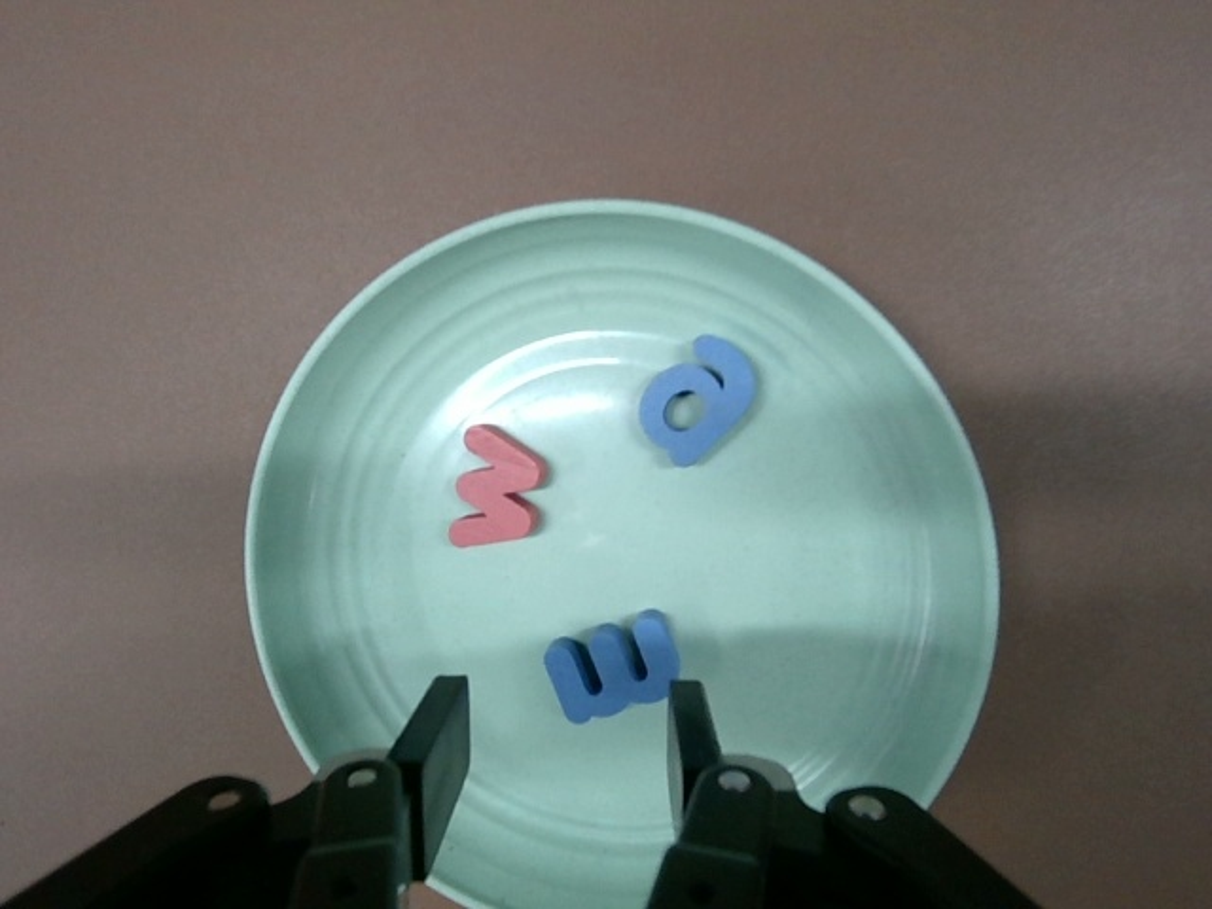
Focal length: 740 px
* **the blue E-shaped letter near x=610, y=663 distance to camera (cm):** 21.1
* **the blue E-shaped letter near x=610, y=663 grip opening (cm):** 2.4
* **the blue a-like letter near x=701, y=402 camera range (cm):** 20.1
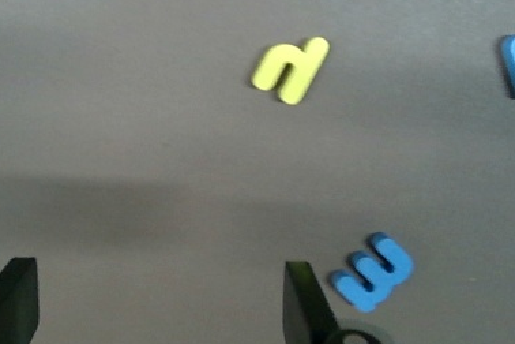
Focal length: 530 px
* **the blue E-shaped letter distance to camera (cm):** 25.9
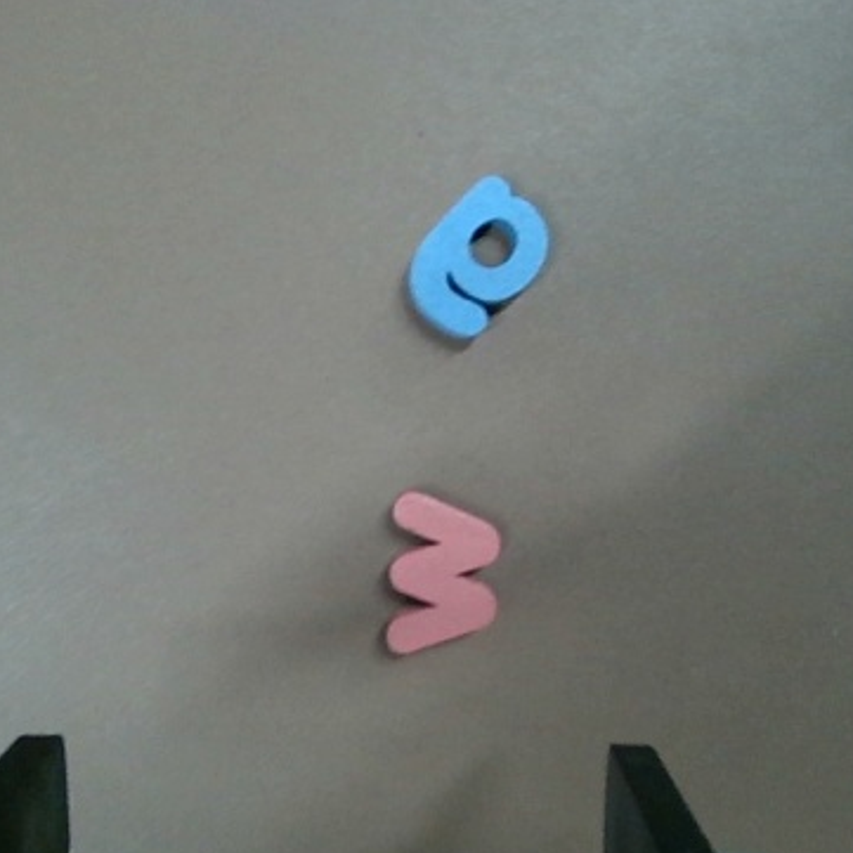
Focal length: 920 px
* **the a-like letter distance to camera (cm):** 20.8
